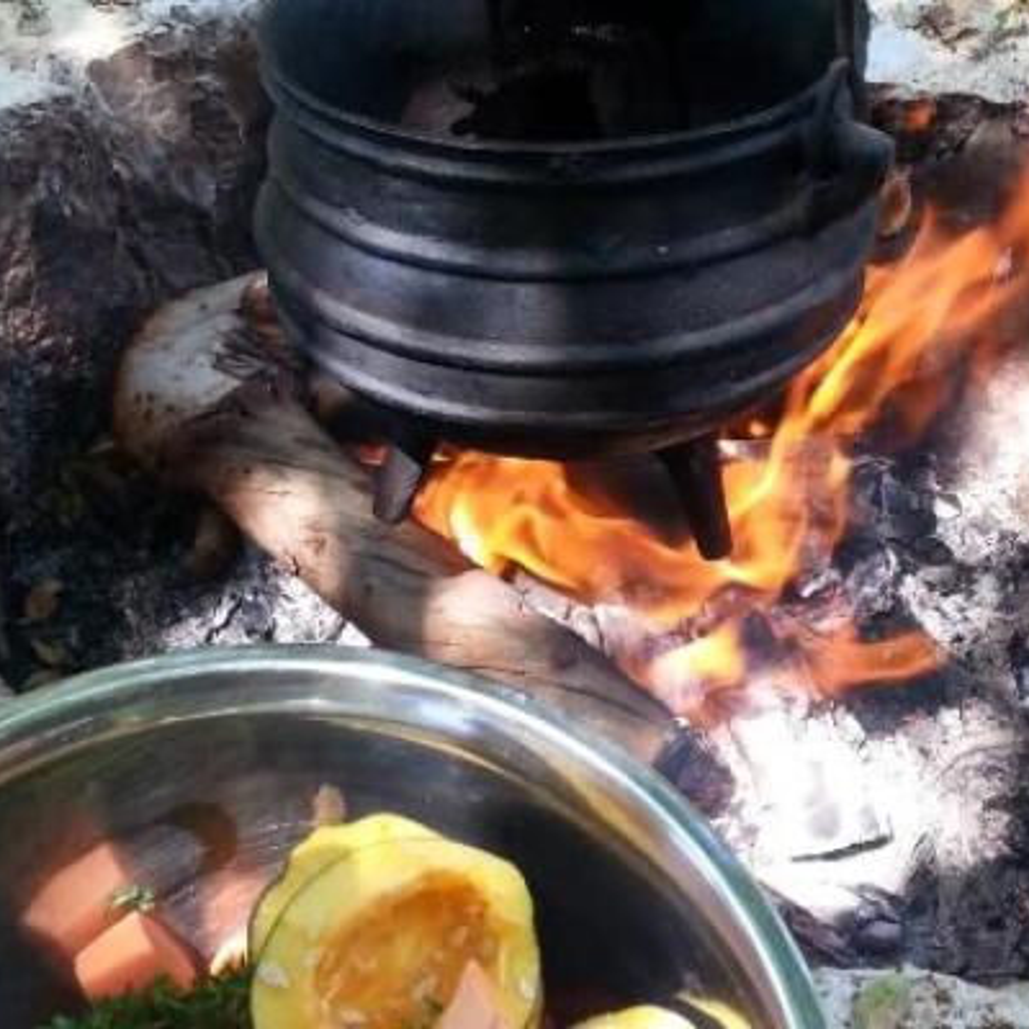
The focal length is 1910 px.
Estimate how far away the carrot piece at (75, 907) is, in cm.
56.7
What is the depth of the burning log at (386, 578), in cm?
95.9
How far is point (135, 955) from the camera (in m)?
0.558
